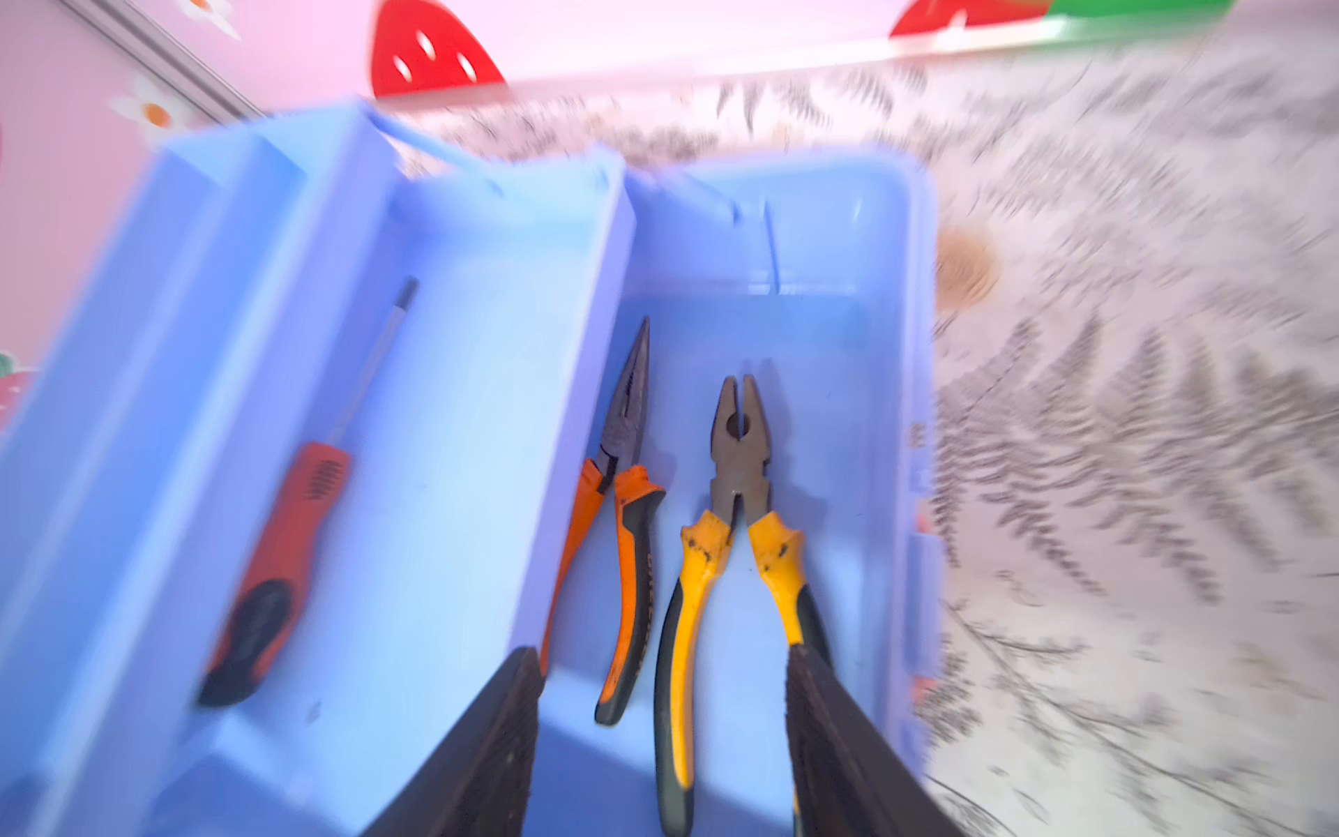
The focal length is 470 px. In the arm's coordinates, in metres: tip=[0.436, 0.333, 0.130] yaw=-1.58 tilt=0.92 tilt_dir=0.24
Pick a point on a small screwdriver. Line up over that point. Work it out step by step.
Small screwdriver: at (276, 582)
Where the gripper would land: (740, 651)
Gap right in the picture ≈ -0.143 m
Gap up in the picture ≈ 0.023 m
Picture right, in the arm's axes = (cos(yaw), sin(yaw)) = (cos(-1.58), sin(-1.58)) = (-0.009, -1.000)
Picture up, in the arm's axes = (-sin(yaw), cos(yaw)) = (1.000, -0.009)
Move = gap right * picture right + gap up * picture up = -0.143 * (-0.009, -1.000) + 0.023 * (1.000, -0.009) = (0.024, 0.143) m
Target = tip + move = (0.436, 0.333) + (0.024, 0.143) = (0.460, 0.476) m
Distance to move = sqrt(0.024^2 + 0.143^2) = 0.145 m
Lined up already (within 0.02 m)? 0.145 >= 0.02, so no
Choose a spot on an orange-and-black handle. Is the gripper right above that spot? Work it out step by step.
Orange-and-black handle: at (639, 495)
Where the gripper would land: (740, 651)
Gap right in the picture ≈ -0.035 m
Gap up in the picture ≈ 0.057 m
Picture right, in the arm's axes = (cos(yaw), sin(yaw)) = (cos(-1.58), sin(-1.58)) = (-0.009, -1.000)
Picture up, in the arm's axes = (-sin(yaw), cos(yaw)) = (1.000, -0.009)
Move = gap right * picture right + gap up * picture up = -0.035 * (-0.009, -1.000) + 0.057 * (1.000, -0.009) = (0.057, 0.034) m
Target = tip + move = (0.436, 0.333) + (0.057, 0.034) = (0.493, 0.367) m
Distance to move = sqrt(0.057^2 + 0.034^2) = 0.066 m
Lined up (within 0.02 m)? 0.066 >= 0.02, so no
